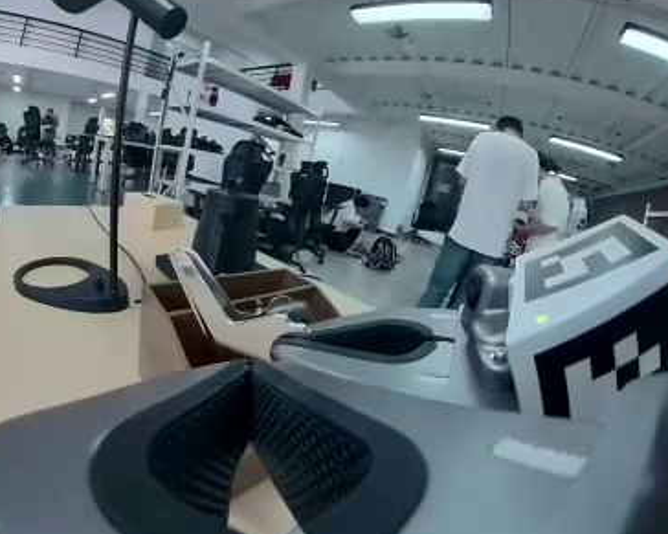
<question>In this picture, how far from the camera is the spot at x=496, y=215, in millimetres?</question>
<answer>2889 millimetres</answer>
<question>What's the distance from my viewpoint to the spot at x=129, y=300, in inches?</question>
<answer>24.2 inches</answer>
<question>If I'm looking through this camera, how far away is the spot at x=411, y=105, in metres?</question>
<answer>8.982 metres</answer>
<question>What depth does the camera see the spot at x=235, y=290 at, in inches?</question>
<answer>20.3 inches</answer>
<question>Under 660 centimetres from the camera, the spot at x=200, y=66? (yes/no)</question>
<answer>Yes</answer>
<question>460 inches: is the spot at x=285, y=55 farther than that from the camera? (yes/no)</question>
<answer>No</answer>
